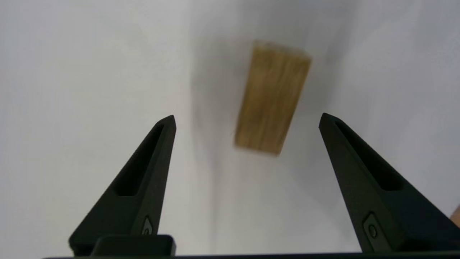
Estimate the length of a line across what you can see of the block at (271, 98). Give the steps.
Physical size ≈ 2.8 cm
Edge pixels: (244, 92), (296, 104)
Size in the image = sqrt((296 - 244)^2 + (104 - 92)^2) = 53 px
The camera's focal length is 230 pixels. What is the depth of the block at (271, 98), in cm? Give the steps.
Distance from the camera = focal length * physical size / size in the image = 230 * 2.8 / 53 = 12.2 cm
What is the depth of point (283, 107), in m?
0.120
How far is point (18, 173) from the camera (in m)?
0.198
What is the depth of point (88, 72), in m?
0.150
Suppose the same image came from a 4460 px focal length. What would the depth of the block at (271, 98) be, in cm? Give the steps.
Distance from the camera = focal length * physical size / size in the image = 4460 * 2.8 / 53 = 235.6 cm
